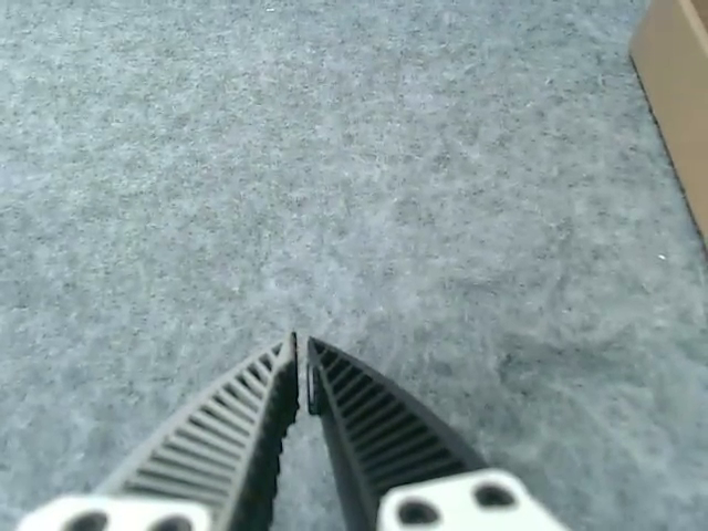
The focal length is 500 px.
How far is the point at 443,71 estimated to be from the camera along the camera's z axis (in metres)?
0.222

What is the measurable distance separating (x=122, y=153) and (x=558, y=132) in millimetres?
178

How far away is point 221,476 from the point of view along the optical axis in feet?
0.270

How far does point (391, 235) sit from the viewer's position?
18.2cm

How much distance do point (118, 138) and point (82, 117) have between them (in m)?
0.021

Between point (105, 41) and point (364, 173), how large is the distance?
13.6 cm

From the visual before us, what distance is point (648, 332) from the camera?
0.552 ft

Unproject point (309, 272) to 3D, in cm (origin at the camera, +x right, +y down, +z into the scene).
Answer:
(-1.6, 0.1, 17.8)

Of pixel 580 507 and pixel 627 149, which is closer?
pixel 580 507

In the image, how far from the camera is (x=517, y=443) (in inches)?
6.03

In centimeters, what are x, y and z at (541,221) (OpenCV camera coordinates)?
(7.1, -1.8, 18.7)

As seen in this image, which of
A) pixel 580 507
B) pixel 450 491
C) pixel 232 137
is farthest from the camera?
pixel 232 137

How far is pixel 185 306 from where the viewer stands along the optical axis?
0.174m

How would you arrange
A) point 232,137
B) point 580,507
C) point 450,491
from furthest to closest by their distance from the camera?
point 232,137 > point 580,507 > point 450,491

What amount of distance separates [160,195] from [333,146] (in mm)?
70

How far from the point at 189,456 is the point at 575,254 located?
0.149m

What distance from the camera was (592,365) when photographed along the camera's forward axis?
0.164 metres

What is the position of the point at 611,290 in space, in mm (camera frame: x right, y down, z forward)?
(90, 7, 175)

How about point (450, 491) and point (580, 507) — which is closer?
point (450, 491)

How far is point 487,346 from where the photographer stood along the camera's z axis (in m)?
0.166

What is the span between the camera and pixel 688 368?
0.162 m

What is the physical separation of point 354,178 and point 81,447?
12.9cm

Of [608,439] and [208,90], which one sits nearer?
[608,439]
